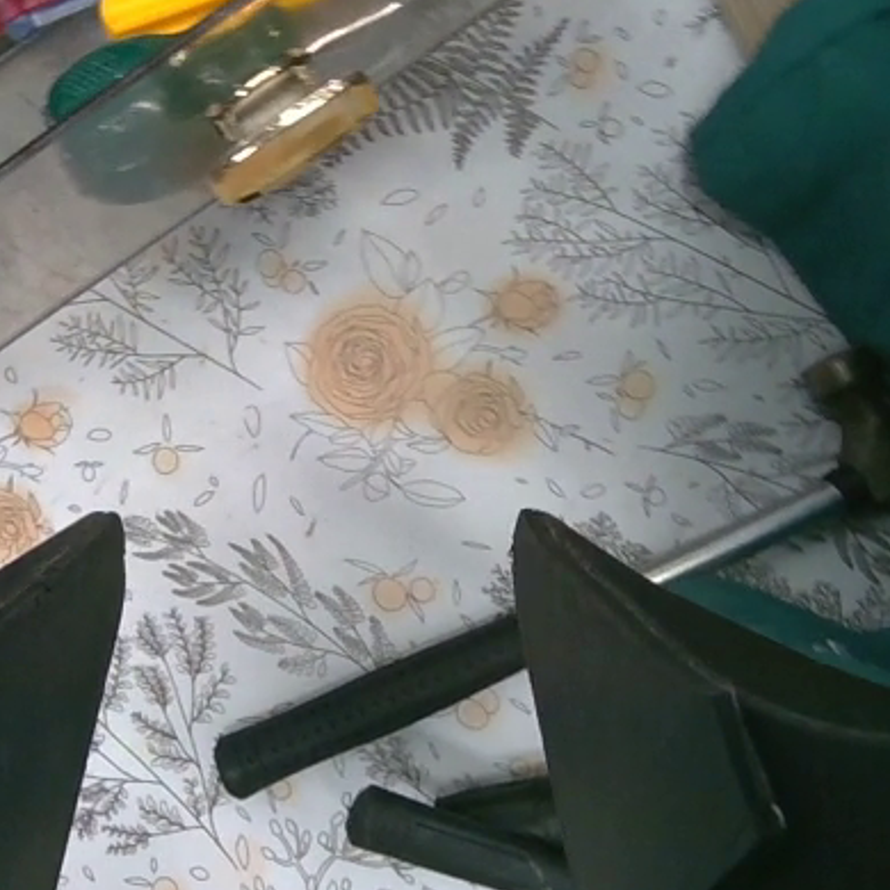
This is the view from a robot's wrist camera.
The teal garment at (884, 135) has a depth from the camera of 9.2 inches.
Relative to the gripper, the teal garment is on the right.
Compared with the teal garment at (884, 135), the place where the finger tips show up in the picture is lower.
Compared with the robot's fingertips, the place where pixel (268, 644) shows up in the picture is lower.
